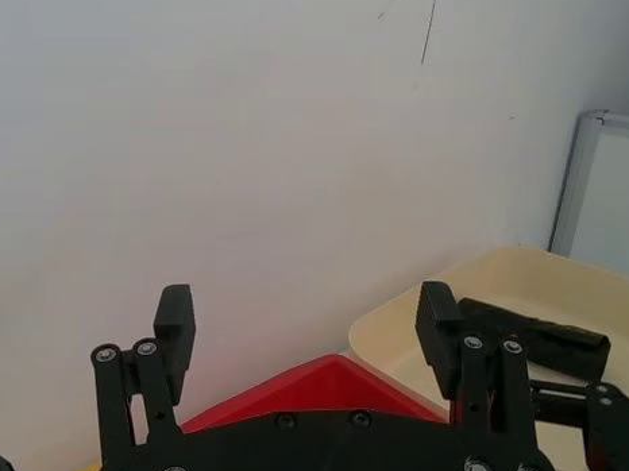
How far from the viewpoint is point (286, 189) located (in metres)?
0.468

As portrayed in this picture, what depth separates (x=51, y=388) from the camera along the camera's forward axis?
34.9 centimetres

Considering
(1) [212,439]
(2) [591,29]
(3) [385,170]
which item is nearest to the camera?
(1) [212,439]

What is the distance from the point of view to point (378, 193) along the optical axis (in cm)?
56.4

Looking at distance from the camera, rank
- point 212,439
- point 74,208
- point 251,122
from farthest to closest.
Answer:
point 251,122 > point 74,208 > point 212,439

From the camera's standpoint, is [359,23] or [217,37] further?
[359,23]

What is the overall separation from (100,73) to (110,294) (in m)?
0.148

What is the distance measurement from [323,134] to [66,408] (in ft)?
0.990

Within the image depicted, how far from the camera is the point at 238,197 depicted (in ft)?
1.407

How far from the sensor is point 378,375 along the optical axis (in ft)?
1.466

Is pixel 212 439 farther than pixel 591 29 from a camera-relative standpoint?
No

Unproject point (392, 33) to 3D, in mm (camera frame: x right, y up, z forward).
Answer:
(71, 186, 494)

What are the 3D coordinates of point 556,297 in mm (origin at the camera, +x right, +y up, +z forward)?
(314, -81, 692)

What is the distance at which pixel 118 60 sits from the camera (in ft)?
1.070

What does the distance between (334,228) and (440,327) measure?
0.373 meters

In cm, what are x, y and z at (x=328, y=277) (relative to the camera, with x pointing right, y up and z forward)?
(1.4, -4.4, 55.1)

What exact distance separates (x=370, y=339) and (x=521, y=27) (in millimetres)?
412

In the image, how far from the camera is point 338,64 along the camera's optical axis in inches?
18.14

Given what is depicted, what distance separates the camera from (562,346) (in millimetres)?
573

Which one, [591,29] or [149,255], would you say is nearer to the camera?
[149,255]

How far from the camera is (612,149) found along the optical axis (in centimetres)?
81.8

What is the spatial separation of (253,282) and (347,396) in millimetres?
130

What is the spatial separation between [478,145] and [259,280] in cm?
34.6
